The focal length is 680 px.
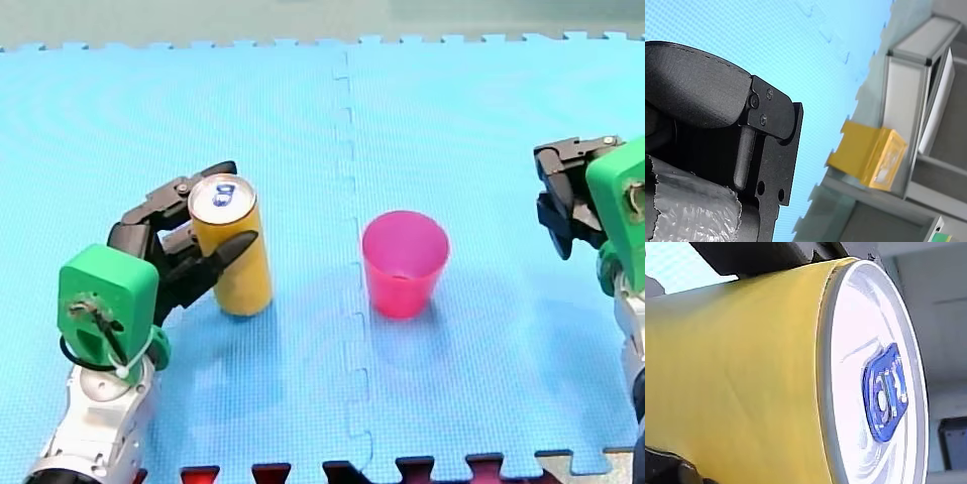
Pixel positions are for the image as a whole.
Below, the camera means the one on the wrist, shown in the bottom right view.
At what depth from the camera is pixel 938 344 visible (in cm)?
257.9

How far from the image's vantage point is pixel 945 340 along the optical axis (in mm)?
2560

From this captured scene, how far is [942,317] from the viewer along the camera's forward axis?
2528 millimetres

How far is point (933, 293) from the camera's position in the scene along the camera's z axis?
250.0 centimetres

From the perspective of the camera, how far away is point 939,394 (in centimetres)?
264.9

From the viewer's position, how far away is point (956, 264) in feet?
7.939

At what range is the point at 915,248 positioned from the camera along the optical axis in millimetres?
1650

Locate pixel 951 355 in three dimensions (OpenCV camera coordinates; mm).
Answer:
(570, -29, 2576)

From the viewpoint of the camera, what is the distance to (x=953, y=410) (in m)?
2.654

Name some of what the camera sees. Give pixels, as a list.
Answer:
- lid (884, 391)
